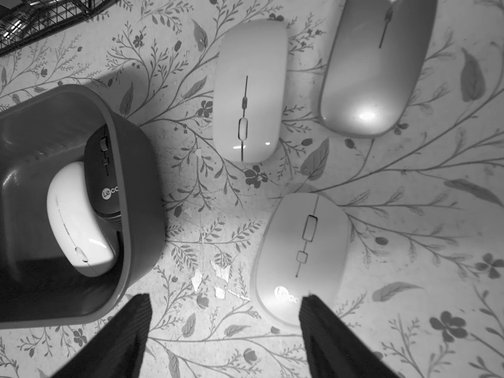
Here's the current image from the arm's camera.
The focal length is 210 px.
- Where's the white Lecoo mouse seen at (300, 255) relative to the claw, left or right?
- right
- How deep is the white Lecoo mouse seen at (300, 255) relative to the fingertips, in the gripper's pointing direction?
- 49 millimeters
